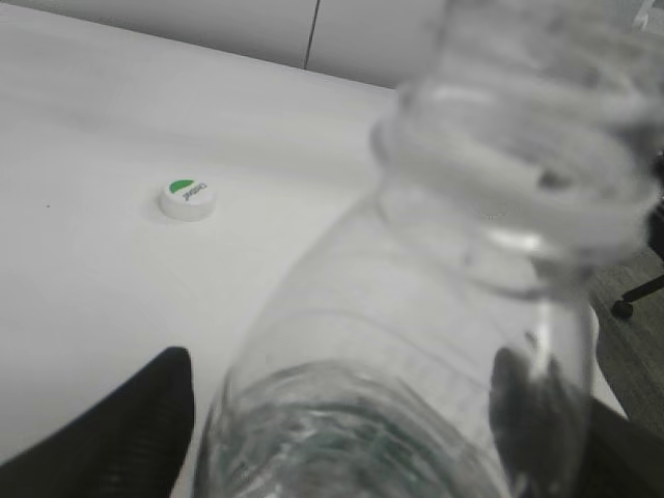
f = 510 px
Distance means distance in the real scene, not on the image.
How far apart, point to point, are the spot at [374, 40] and the spot at [238, 286]?
Answer: Roughly 0.480 m in a straight line.
Please identify which of the cap @ [187, 198] and the spot at [250, 20] is nearest the camera.
Answer: The cap @ [187, 198] is closer to the camera.
Compared with the spot at [52, 395], is the spot at [86, 70] farther from the camera? Reply YES or NO.
Answer: YES
How much distance separates the camera from the spot at [330, 149]?
Answer: The camera is 0.449 m from the spot at [330, 149].
How far does the camera sit from the spot at [238, 286]?
Answer: The depth is 0.270 m.
Guess how far the spot at [64, 374] is from the lens.
Answer: I'd estimate 0.205 m.
What's the distance to the spot at [374, 40] from the camera position?
Answer: Its depth is about 0.652 m.
